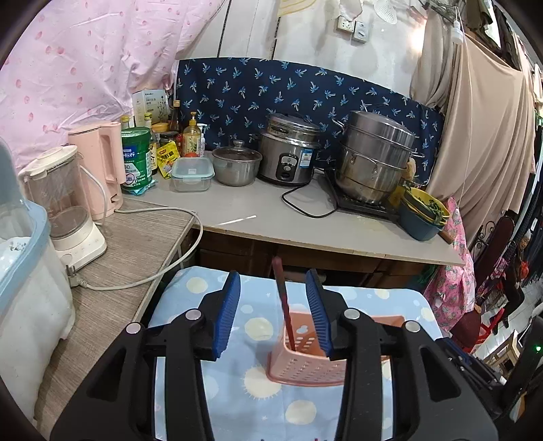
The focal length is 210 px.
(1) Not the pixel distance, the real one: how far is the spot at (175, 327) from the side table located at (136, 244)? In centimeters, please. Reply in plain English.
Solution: Straight-line distance, the spot at (175, 327) to the side table located at (136, 244): 41.4 cm.
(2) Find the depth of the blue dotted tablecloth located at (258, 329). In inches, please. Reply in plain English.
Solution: From the viewpoint of this photo, the blue dotted tablecloth located at (258, 329) is 14.1 in away.
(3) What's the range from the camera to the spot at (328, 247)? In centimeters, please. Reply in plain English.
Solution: The depth of the spot at (328, 247) is 55.9 cm.
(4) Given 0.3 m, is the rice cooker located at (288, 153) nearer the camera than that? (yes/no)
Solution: No.
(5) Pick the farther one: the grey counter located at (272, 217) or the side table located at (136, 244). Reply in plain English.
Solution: Comparing the grey counter located at (272, 217) with the side table located at (136, 244), the object at greater depth is the grey counter.
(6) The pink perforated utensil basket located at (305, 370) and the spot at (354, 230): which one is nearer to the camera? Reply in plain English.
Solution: Depth-wise, of the pink perforated utensil basket located at (305, 370) and the spot at (354, 230), the nearer is the pink perforated utensil basket located at (305, 370).
